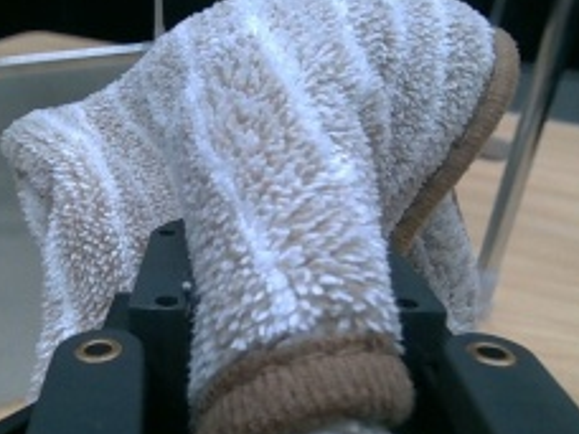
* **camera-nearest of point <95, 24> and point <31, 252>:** Point <31, 252>.
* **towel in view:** YES.
